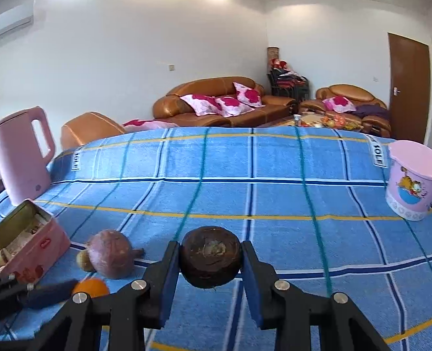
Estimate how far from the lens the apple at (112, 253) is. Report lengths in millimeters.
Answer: It's about 148 millimeters away.
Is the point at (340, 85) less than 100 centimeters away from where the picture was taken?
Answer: No.
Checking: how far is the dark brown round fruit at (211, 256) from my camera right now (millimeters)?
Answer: Around 101 millimeters.
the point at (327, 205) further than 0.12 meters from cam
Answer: Yes.
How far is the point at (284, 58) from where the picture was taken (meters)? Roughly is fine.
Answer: 3.58 meters.
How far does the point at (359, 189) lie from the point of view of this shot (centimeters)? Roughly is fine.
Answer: Depth: 25 centimeters.
